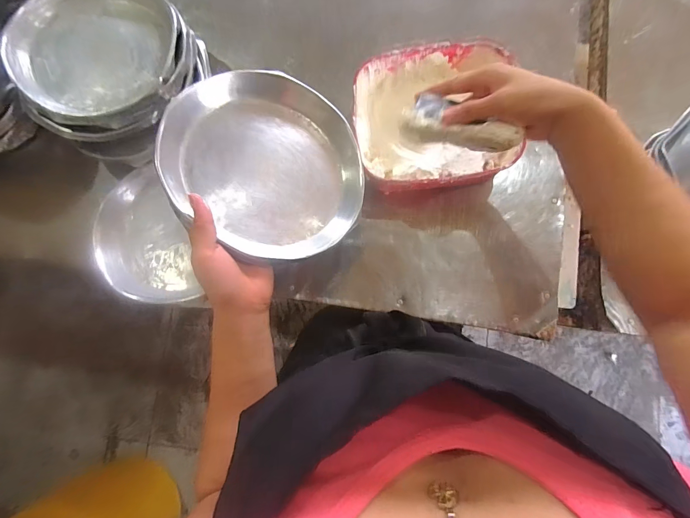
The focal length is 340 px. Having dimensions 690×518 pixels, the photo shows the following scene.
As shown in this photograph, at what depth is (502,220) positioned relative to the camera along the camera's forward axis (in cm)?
45.3

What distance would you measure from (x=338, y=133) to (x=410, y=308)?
0.23m

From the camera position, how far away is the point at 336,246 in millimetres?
473

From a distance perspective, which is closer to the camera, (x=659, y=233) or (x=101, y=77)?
(x=659, y=233)

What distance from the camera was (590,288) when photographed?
437mm

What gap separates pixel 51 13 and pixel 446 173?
1.689ft

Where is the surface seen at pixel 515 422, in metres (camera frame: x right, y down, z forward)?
(0.088, 0.084, 0.176)

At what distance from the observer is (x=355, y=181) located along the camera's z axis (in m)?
0.38

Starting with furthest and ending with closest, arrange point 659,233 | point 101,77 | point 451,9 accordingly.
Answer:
1. point 451,9
2. point 101,77
3. point 659,233

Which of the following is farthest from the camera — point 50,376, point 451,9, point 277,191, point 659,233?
point 50,376

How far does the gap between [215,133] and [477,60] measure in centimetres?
33.0

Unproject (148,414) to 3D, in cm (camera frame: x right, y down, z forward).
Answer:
(-76.3, 60.3, 132.9)

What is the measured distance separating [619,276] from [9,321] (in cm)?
197.6

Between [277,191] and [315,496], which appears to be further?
[277,191]

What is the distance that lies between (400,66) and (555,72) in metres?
0.22

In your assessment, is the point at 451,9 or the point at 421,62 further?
the point at 451,9

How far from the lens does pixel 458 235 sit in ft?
1.50

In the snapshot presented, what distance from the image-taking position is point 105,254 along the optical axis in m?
0.41

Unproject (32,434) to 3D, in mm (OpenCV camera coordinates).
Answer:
(-1204, 675, 1320)

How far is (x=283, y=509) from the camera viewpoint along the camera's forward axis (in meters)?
0.16

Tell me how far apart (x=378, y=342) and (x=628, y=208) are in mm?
258

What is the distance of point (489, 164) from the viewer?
40.9 centimetres

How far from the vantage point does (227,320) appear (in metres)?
0.30
